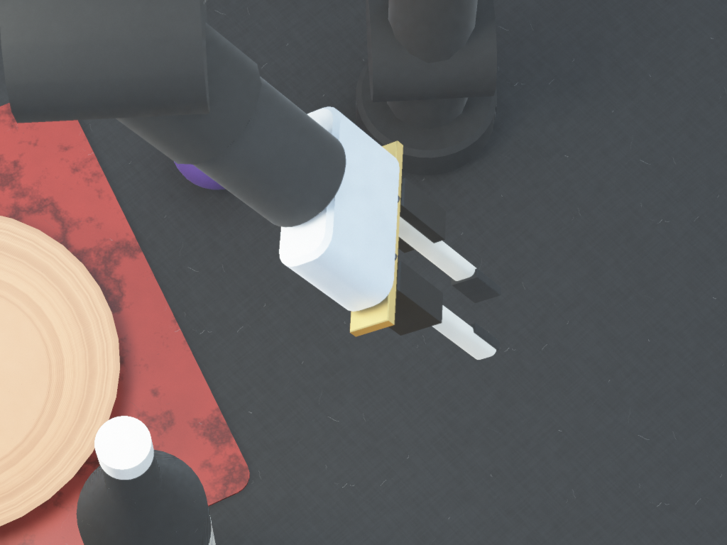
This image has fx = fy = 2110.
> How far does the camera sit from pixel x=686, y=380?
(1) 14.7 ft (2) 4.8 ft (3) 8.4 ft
2
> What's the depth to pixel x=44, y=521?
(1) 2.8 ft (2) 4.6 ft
2
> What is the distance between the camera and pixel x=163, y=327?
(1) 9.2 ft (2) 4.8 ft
2
